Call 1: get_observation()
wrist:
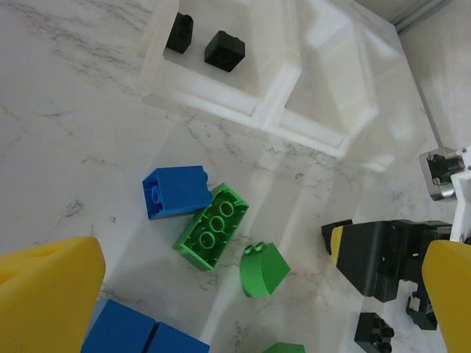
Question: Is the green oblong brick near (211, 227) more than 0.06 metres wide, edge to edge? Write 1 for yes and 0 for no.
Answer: 0

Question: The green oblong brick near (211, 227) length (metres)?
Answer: 0.07

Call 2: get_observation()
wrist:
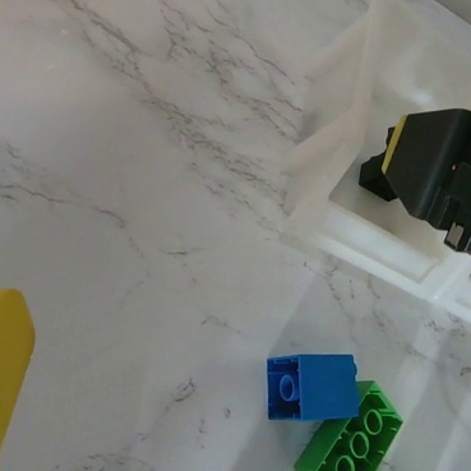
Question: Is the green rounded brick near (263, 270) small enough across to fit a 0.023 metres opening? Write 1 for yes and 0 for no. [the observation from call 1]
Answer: 0

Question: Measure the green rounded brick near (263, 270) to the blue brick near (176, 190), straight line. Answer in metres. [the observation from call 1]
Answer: 0.09

